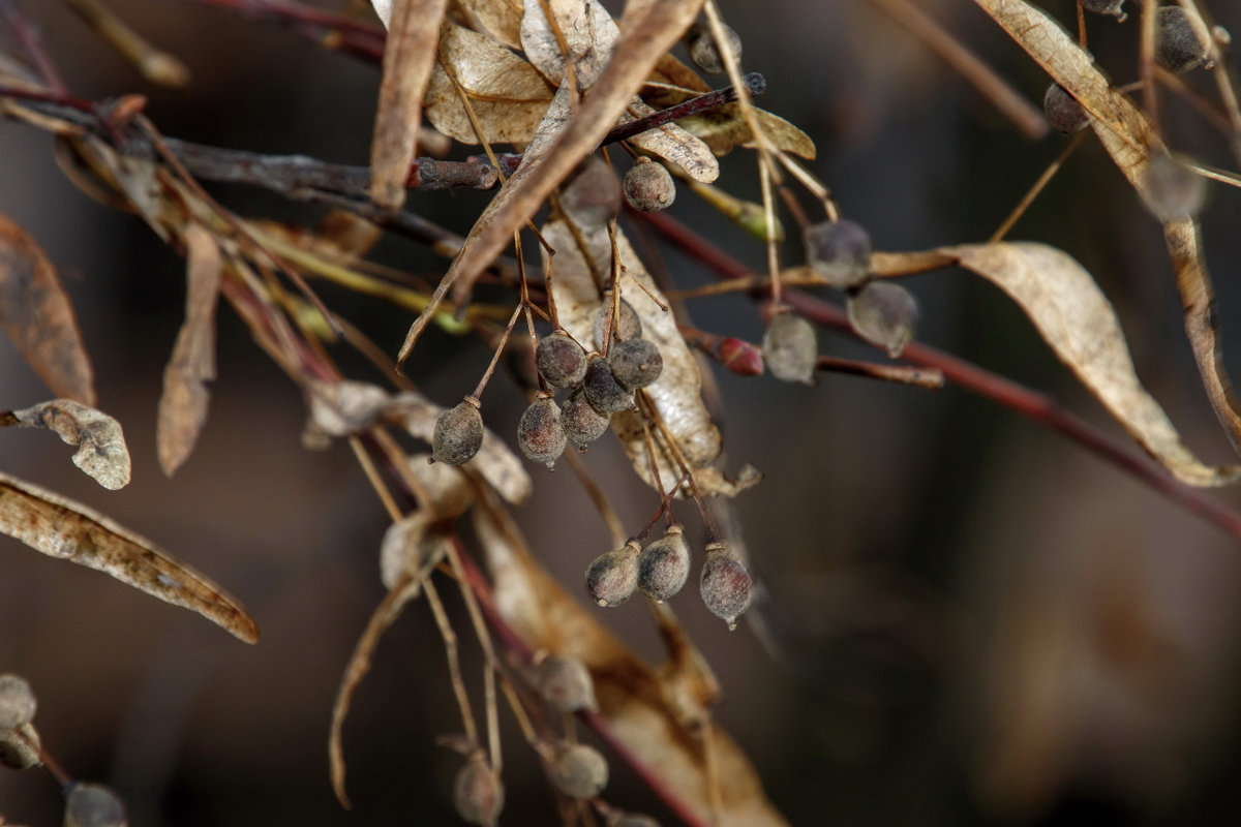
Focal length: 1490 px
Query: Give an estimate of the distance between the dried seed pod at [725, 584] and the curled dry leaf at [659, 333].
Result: 2.5 centimetres
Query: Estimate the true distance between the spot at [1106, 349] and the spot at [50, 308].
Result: 10.9 centimetres
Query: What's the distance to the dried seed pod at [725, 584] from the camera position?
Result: 13.0 centimetres
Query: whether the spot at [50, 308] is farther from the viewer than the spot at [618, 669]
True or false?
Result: false
